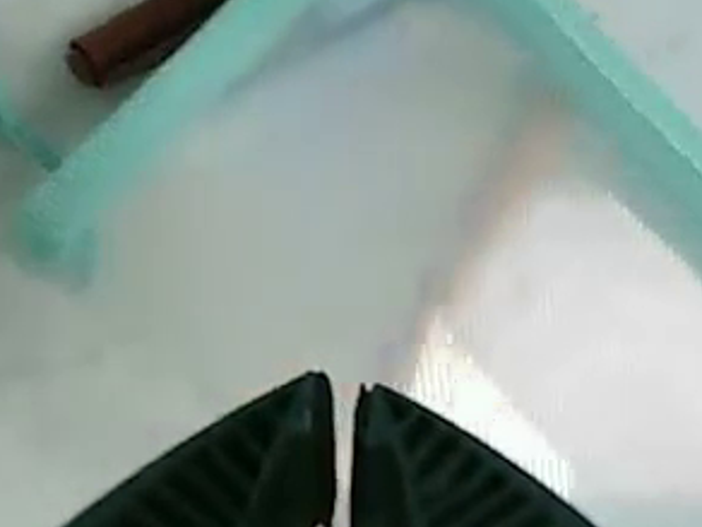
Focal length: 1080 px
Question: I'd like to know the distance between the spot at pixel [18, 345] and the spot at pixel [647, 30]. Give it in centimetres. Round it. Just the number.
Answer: 18

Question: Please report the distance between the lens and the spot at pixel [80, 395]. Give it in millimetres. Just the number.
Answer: 216

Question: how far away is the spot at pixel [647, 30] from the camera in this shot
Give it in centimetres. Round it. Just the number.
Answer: 28

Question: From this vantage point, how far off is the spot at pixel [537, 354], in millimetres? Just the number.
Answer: 249

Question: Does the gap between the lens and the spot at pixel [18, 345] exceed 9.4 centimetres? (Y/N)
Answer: Y.

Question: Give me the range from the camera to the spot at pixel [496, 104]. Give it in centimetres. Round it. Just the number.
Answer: 26

